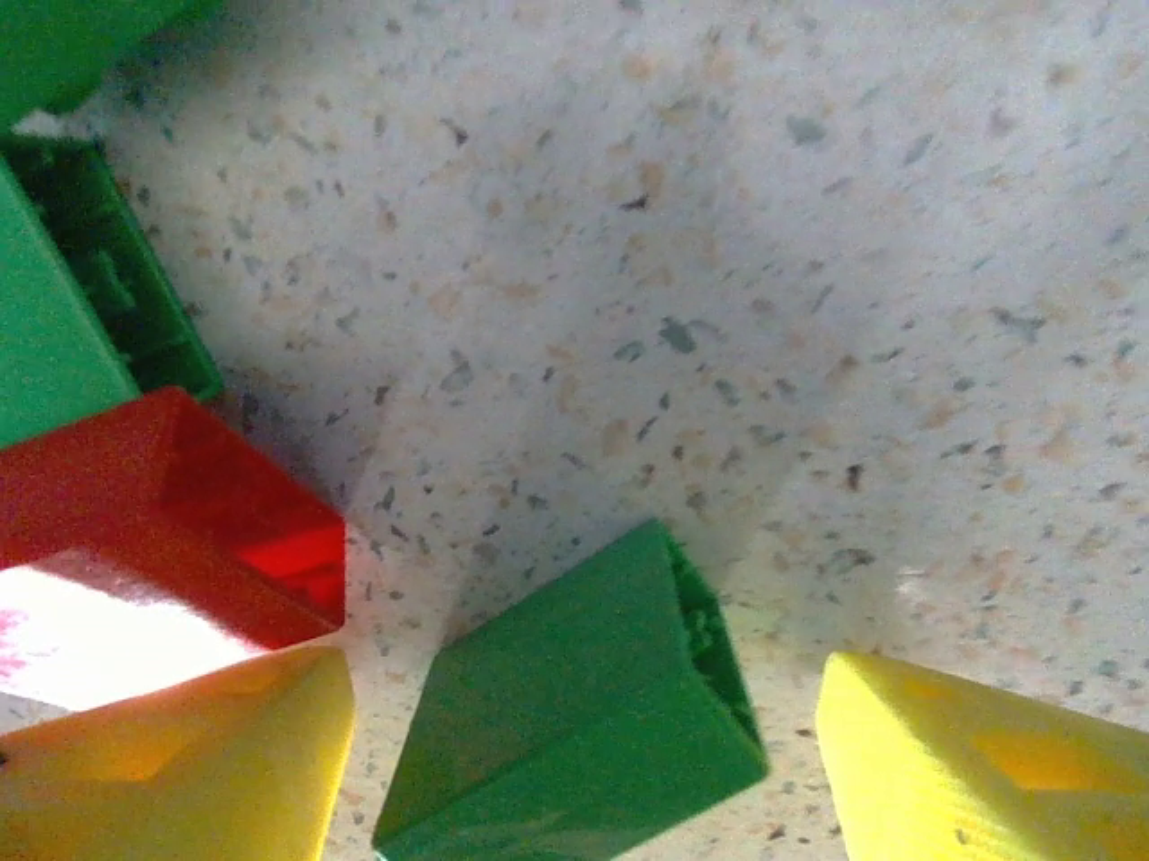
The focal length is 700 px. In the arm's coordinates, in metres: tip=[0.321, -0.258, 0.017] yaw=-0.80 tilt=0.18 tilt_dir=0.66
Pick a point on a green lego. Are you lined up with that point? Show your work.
Green lego: pixel (575, 718)
Spot straight below the gripper: (583, 686)
Gap right in the picture ≈ -0.002 m
Gap up in the picture ≈ 0.014 m, ignoring height (the point only appears below the landing spot because of the viewpoint)
Picture right, in the arm's axes = (cos(yaw), sin(yaw)) = (cos(-0.80), sin(-0.80)) = (0.697, -0.717)
Picture up, in the arm's axes = (-sin(yaw), cos(yaw)) = (0.717, 0.697)
Move = gap right · picture right + gap up · picture up = -0.002 · (0.697, -0.717) + 0.014 · (0.717, 0.697) = (0.009, 0.011) m
New position = tip + move = (0.321, -0.258) + (0.009, 0.011) = (0.330, -0.247) m
Length of the move = √(0.009² + 0.011²) = 0.014 m
Lined up (within 0.02 m)? 0.014 < 0.02, so yes
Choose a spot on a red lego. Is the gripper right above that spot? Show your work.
Red lego: pixel (171, 512)
Spot straight below the gripper: (583, 686)
Gap right in the picture ≈ -0.037 m
Gap up in the picture ≈ 0.035 m
Picture right, in the arm's axes = (cos(yaw), sin(yaw)) = (cos(-0.80), sin(-0.80)) = (0.697, -0.717)
Picture up, in the arm's axes = (-sin(yaw), cos(yaw)) = (0.717, 0.697)
Move = gap right · picture right + gap up · picture up = -0.037 · (0.697, -0.717) + 0.035 · (0.717, 0.697) = (-0.001, 0.051) m
New position = tip + move = (0.321, -0.258) + (-0.001, 0.051) = (0.320, -0.207) m
Length of the move = √((-0.001)² + 0.051²) = 0.051 m
Lined up (within 0.02 m)? 0.051 ≥ 0.02, so no
